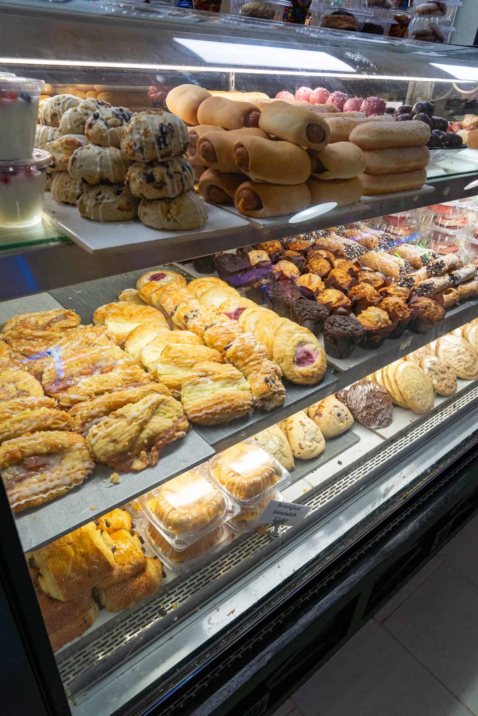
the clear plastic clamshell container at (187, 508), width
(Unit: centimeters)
12.9 cm or so.
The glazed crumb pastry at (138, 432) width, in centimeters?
Close to 7.5 cm.
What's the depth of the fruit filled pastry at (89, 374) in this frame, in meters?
I'd say 0.795 m.
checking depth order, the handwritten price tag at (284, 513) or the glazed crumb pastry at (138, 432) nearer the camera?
The glazed crumb pastry sits closer.
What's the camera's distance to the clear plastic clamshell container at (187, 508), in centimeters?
About 90.6 cm.
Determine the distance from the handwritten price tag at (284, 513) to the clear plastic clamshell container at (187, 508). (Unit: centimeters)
Straight line: 15.6 cm.
